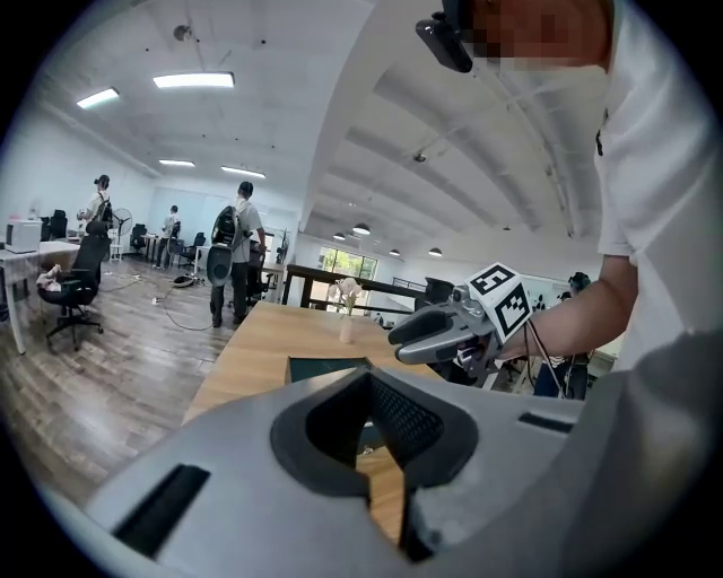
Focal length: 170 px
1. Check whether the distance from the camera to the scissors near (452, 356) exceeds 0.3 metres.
I'd need a view that shows the scissors, and this one doesn't.
